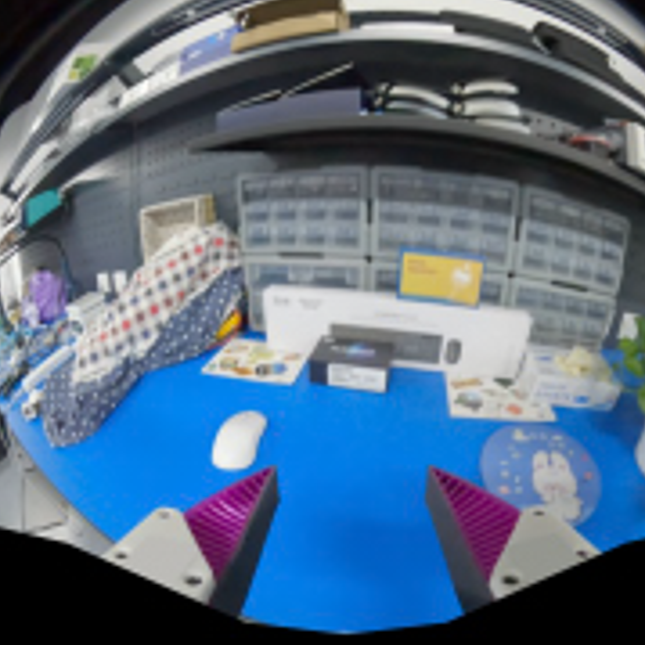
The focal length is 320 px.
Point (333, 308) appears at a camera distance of 603 mm.
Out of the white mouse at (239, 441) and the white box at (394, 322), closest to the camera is the white mouse.
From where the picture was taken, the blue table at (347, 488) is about 357 mm away.
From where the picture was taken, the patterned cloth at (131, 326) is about 576 mm away.
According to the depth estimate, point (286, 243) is 653 mm from the camera.
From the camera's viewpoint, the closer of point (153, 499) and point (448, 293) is point (153, 499).
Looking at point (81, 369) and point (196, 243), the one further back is point (196, 243).
